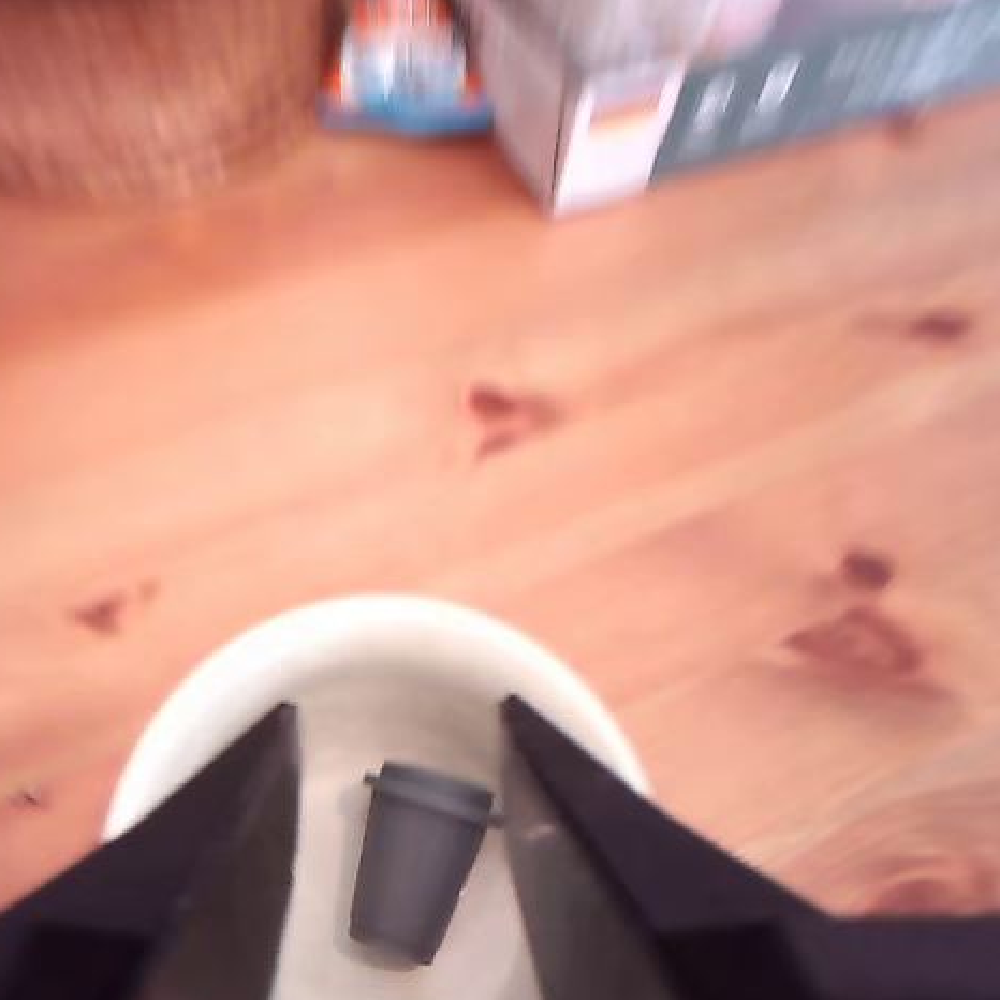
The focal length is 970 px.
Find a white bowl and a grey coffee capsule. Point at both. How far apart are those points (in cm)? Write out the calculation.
White bowl: at (200, 711), depth ≈ 20.4 cm
Grey coffee capsule: at (419, 861), depth ≈ 21.3 cm
Gap in the image plane ≈ 5.8 cm
Depth gap = 21.3 − 20.4 = 0.9 cm
Total distance = √(gap in the image plane² + depth gap²) = √(5.8² + 0.9²) = 5.9 cm
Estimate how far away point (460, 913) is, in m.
0.23
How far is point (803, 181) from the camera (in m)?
0.35
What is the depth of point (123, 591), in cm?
27.4
